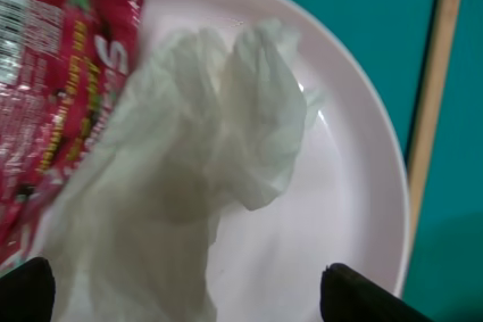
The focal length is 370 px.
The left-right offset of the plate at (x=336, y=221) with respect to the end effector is 2.4 inches to the right.
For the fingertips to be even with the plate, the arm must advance 2.1 inches.
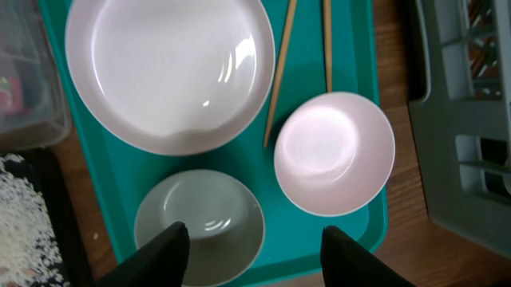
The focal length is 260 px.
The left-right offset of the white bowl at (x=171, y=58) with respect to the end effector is 3.3 inches to the left.
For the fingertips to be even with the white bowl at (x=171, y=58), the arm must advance 7.6 inches.
